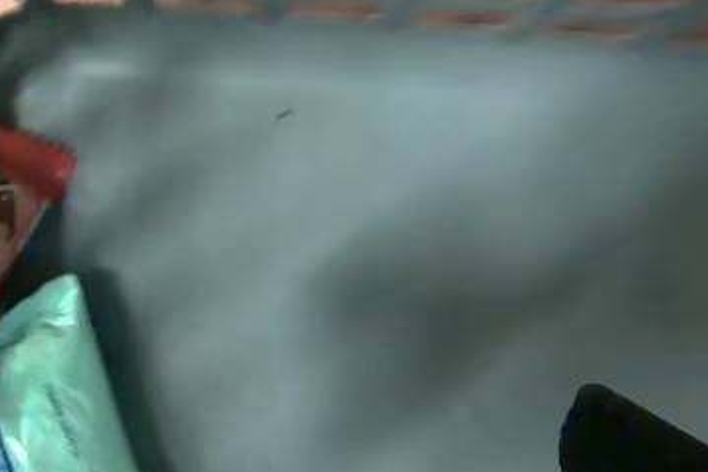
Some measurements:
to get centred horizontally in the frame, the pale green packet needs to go right.
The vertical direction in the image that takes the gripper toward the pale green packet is down.
